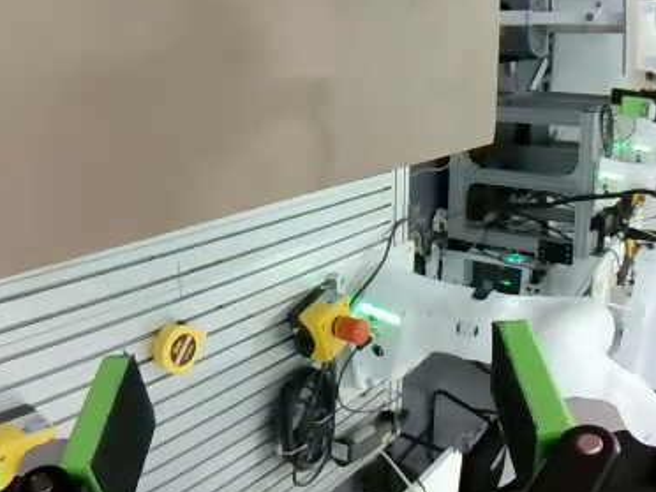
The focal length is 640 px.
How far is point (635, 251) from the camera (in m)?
2.782
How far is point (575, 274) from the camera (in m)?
2.649
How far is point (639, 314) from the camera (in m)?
2.673
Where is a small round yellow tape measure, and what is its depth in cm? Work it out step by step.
Pixel: (178, 342)
Opposite edges: (167, 369), (186, 325)
Size in the image = √((186 − 167)² + (369 − 325)²) = 48 px
True size ≈ 5.6 cm
Depth = focal length × true size ÷ size in the image = 640 × 5.6 ÷ 48 = 74.7 cm
